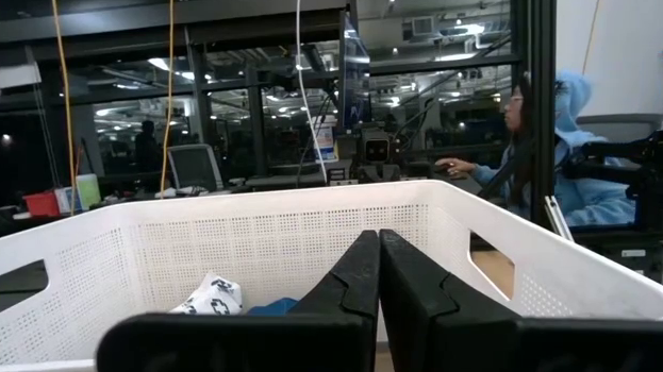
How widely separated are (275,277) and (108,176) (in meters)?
3.553

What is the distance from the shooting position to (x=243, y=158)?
3450 millimetres

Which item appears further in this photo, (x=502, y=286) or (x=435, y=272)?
(x=502, y=286)

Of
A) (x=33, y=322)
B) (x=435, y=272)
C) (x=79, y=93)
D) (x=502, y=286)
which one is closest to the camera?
(x=435, y=272)

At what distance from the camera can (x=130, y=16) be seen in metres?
2.963

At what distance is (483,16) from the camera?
3.337 metres

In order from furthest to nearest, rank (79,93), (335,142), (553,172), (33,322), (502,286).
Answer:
(79,93) → (335,142) → (553,172) → (502,286) → (33,322)

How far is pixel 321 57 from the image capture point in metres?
3.324

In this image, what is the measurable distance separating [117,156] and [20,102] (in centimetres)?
90.6

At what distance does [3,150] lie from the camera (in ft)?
10.532

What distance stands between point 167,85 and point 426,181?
3.601 metres

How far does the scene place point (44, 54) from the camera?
3092 mm

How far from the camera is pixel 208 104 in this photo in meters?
3.397

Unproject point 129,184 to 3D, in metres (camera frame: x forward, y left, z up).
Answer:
(3.256, 1.911, 0.015)

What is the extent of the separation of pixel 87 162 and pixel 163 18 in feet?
5.210

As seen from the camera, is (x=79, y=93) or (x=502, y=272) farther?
(x=79, y=93)

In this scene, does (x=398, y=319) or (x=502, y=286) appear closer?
(x=398, y=319)

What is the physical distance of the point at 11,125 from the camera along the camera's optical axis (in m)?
3.192

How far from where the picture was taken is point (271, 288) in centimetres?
38.7

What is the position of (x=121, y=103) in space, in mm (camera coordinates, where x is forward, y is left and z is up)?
(3386, 2061, 811)

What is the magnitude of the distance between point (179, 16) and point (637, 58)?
3.786 meters

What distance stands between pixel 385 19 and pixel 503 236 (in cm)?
360.4

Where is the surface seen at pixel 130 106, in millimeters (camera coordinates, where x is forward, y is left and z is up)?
(3393, 1981, 781)
